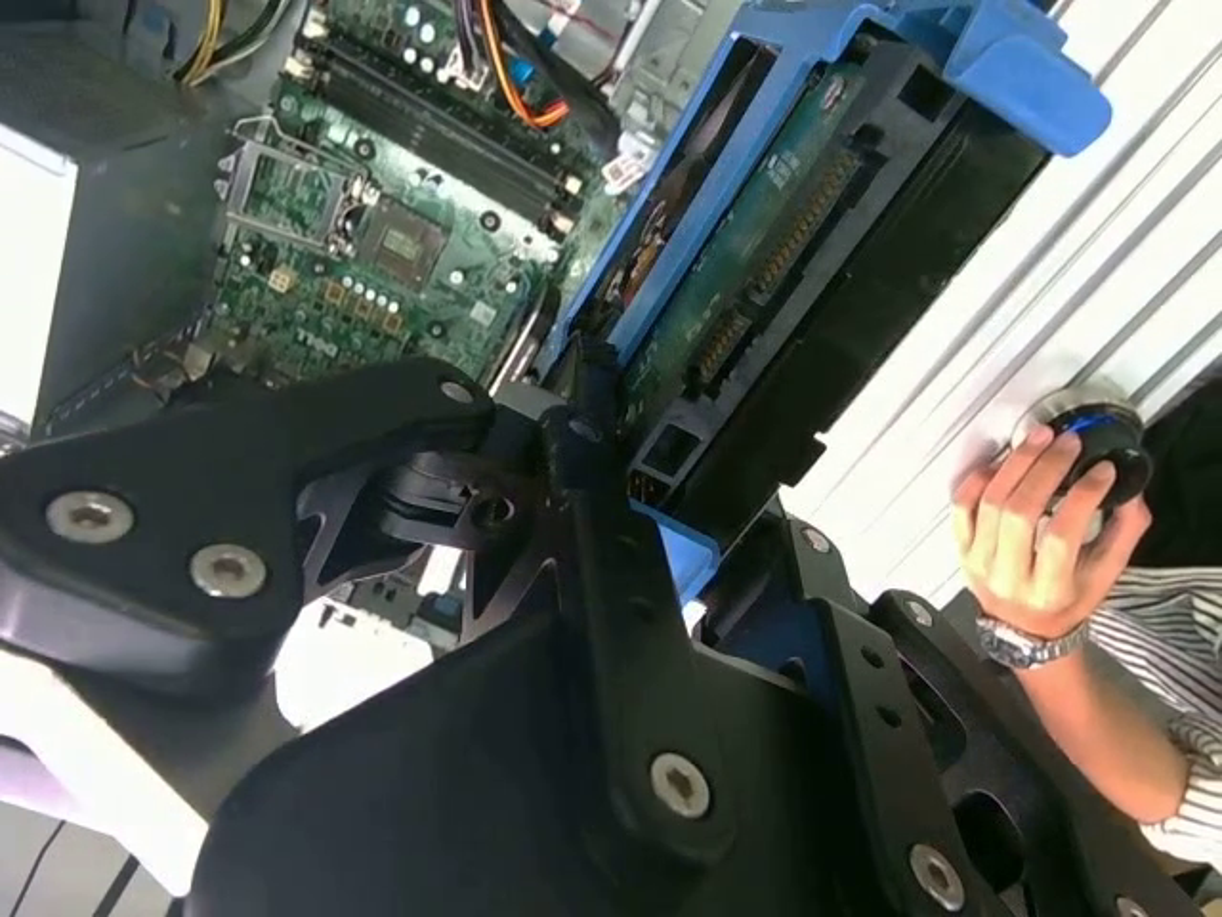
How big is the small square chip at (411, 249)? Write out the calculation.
Physical span ≈ 4.1 cm
Edge pixels: (369, 225), (435, 263)
Span in pixels = √((435 - 369)² + (263 - 225)²) = 76 px
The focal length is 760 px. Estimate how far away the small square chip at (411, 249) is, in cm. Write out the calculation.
Depth = focal length × physical span / span in pixels = 760 × 4.1 / 76 = 41.0 cm
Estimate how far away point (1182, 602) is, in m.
0.74
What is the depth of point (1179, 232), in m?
0.41
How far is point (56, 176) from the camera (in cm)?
27.6
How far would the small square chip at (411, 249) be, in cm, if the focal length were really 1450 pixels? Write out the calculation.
Depth = focal length × physical span / span in pixels = 1450 × 4.1 / 76 = 78.2 cm
